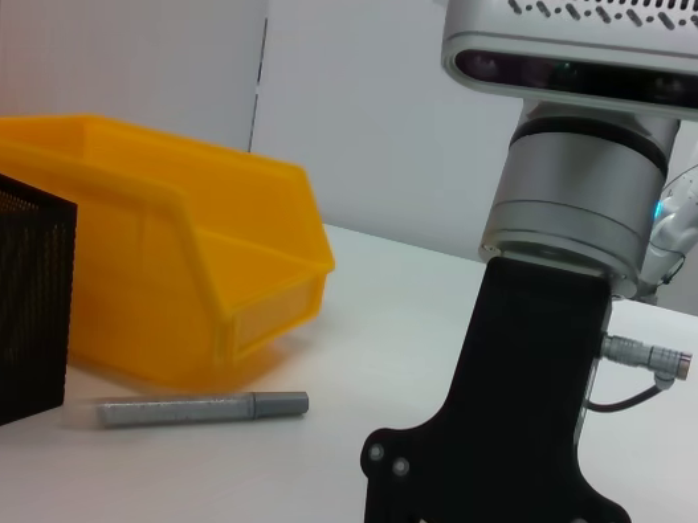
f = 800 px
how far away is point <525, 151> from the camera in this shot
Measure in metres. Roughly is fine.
0.24m
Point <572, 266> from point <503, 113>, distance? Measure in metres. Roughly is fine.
0.66m
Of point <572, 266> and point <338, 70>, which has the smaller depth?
point <572, 266>
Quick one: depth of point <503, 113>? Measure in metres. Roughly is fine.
0.86m
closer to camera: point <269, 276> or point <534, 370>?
point <534, 370>
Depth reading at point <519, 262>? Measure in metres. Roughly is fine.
0.24m
